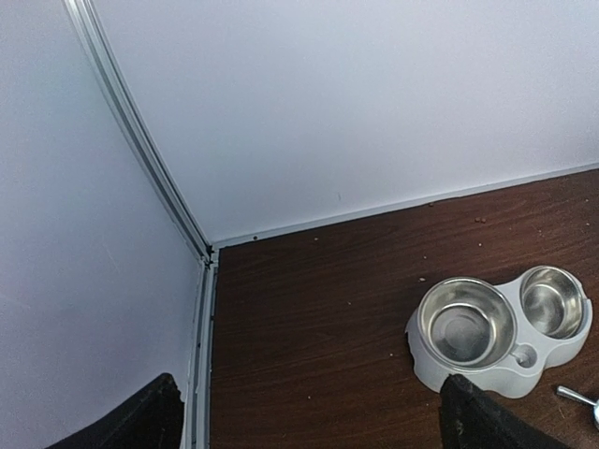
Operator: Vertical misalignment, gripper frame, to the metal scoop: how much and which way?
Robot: down 236 mm
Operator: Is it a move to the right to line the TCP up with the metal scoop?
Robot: yes
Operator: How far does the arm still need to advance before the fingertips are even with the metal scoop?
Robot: 122 mm
